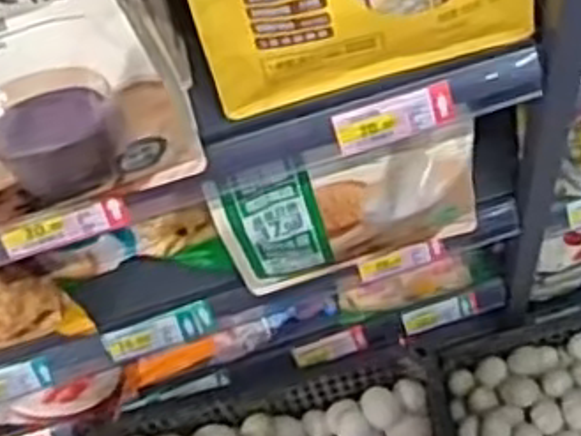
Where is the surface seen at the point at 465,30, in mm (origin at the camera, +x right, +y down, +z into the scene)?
(131, -140, 744)

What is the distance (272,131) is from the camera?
894 millimetres

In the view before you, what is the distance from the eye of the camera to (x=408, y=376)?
4.112 feet

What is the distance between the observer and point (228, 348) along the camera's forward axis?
4.259 feet

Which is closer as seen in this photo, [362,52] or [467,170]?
[362,52]

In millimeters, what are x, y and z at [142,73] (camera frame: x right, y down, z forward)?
(-91, -91, 644)

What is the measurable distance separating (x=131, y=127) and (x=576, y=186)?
1.793 feet

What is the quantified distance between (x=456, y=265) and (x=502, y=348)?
0.281 meters

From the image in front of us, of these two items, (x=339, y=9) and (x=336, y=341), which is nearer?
(x=339, y=9)

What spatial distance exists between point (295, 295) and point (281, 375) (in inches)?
4.51

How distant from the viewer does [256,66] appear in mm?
726

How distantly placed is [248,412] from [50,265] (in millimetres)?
379

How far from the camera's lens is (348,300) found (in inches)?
50.40

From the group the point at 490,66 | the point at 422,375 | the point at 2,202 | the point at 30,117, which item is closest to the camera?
the point at 30,117

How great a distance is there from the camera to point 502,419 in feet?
4.638

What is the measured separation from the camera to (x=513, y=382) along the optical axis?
1.433m

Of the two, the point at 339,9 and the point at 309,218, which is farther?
the point at 309,218

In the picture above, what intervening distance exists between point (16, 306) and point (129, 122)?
38.8 cm

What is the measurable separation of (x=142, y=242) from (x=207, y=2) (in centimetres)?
40.0

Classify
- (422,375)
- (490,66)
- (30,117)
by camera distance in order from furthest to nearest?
(422,375) → (490,66) → (30,117)

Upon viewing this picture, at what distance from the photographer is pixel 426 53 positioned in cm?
76.2

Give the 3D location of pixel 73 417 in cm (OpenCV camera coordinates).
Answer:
(-26.1, 24.2, 127.3)

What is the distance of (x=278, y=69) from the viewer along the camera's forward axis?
0.743 metres
